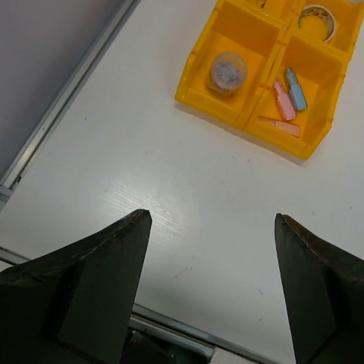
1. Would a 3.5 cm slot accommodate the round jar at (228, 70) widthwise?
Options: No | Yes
No
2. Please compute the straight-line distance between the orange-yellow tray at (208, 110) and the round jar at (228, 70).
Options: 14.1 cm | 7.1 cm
7.1 cm
